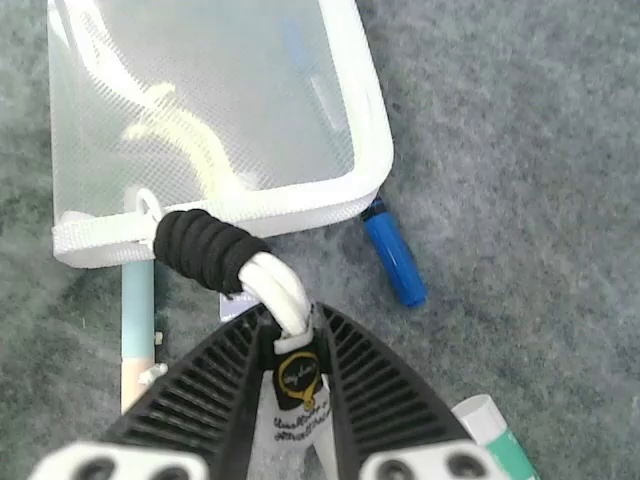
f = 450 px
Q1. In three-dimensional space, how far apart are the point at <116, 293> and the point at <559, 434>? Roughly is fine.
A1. Around 0.19 metres.

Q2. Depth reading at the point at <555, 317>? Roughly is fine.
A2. It's 0.19 metres away.

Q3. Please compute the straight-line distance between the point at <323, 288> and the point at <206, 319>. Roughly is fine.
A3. Roughly 0.05 metres in a straight line.

